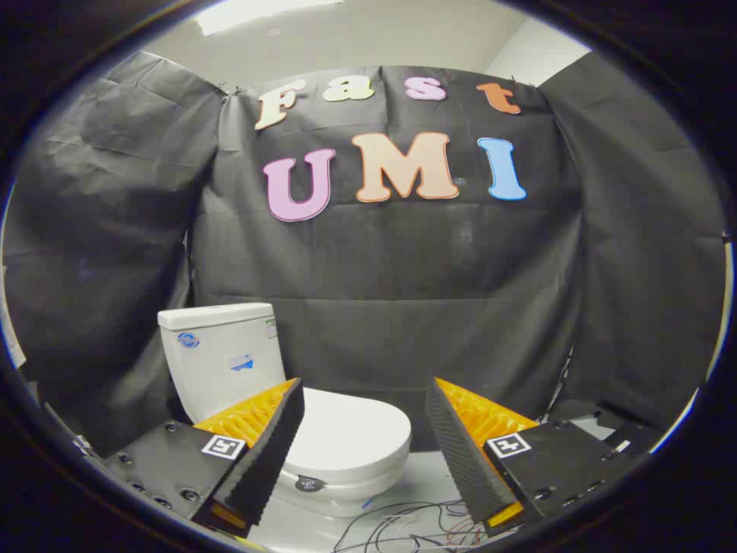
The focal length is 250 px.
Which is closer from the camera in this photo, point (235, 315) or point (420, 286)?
point (235, 315)

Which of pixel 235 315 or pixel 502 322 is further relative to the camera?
pixel 502 322

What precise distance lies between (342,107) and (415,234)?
26.18 inches

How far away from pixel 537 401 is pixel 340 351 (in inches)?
32.65

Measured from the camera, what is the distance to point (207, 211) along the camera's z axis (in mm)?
845

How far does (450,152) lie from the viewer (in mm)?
737

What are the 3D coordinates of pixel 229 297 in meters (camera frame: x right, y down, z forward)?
(-0.532, 0.088, 0.860)

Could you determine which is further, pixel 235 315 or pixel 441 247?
pixel 441 247

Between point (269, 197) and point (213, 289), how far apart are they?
0.459 meters

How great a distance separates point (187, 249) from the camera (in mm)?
841

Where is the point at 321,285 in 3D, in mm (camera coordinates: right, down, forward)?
(-160, 34, 840)

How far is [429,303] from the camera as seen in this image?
80.1 centimetres

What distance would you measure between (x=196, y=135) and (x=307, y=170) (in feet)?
1.925

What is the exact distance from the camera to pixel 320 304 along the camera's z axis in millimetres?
843

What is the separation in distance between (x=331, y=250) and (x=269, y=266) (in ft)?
0.801

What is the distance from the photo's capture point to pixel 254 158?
2.769 feet

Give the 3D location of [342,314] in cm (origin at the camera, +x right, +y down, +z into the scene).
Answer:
(-8.9, 14.6, 83.4)

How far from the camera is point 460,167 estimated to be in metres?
0.739

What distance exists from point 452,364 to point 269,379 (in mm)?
620

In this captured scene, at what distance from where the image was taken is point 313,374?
846 millimetres

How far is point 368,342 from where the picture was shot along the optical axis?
32.37 inches
